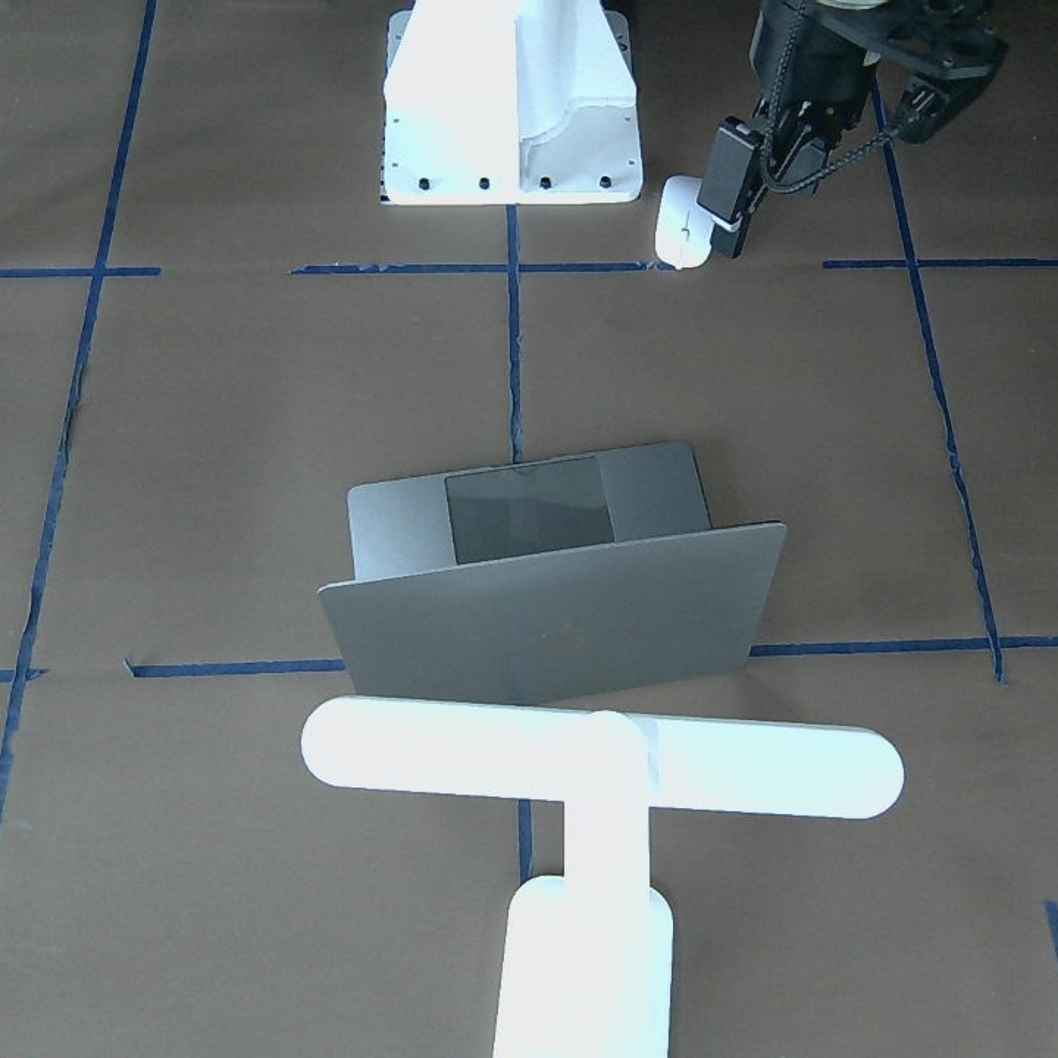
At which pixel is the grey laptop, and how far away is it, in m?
(587, 576), 0.665 m
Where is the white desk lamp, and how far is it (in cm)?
(587, 958), 42.2 cm
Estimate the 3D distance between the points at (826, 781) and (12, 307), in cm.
88.5
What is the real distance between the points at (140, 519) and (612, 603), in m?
0.445
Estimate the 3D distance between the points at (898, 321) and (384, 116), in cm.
57.1
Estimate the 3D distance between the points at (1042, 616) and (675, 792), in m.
0.543
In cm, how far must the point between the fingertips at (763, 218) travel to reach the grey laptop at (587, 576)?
27.6
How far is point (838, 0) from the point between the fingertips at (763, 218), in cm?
17.2
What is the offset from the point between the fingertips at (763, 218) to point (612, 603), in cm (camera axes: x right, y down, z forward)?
-10.4, 26.5, -0.1
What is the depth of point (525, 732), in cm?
46.7
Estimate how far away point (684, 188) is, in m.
1.021
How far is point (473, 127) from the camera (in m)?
1.031
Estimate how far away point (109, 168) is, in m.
1.019
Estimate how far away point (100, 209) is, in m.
1.008
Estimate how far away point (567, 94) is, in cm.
104.0
